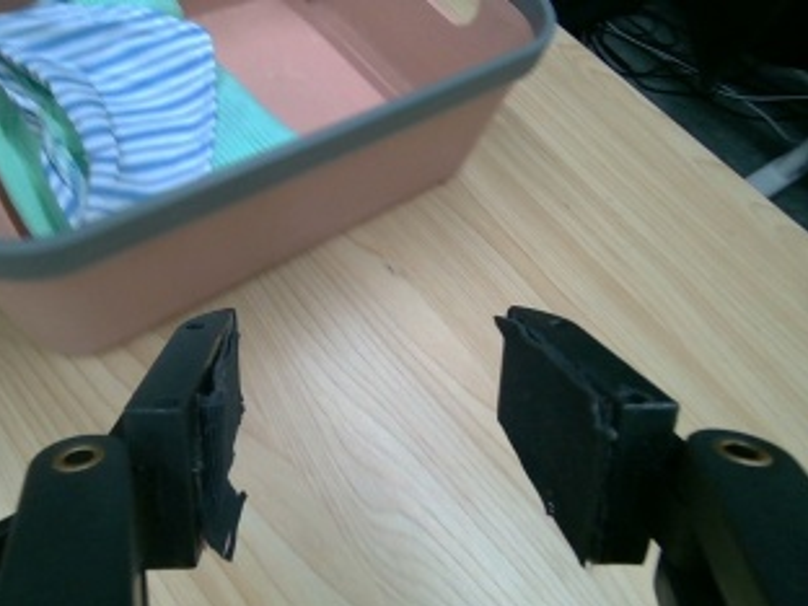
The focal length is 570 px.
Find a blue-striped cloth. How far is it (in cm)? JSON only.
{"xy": [104, 71], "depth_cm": 27.2}
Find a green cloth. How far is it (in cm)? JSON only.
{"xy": [252, 133], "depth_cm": 26.5}
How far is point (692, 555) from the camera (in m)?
0.06
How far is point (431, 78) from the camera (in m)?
0.33
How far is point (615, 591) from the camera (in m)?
0.22
